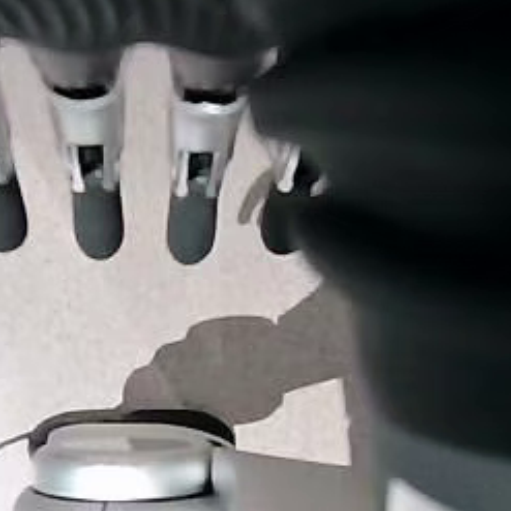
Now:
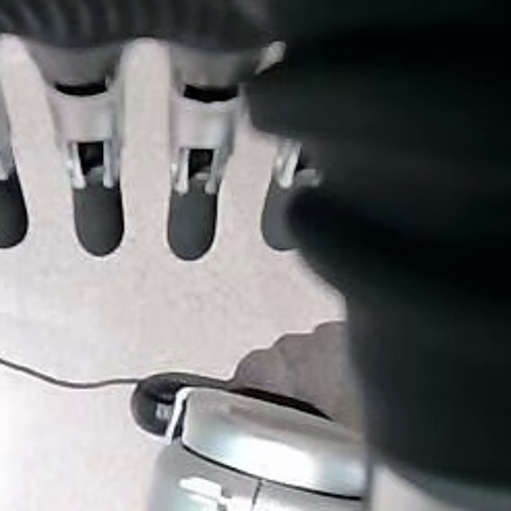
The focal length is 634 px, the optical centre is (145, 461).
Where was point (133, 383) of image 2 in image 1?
[23, 439]
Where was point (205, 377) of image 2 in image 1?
[95, 410]
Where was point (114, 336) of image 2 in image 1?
out of view
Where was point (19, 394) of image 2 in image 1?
out of view
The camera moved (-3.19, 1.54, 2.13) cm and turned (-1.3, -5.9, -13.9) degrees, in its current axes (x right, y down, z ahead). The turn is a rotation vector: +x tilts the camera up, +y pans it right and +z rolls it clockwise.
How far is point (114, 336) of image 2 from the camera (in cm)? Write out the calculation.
Match in image 1: out of view, so can't triangulate
Estimated depth ≈ 60.4 cm
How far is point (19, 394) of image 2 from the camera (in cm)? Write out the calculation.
Match in image 1: out of view, so can't triangulate
Estimated depth ≈ 59.7 cm
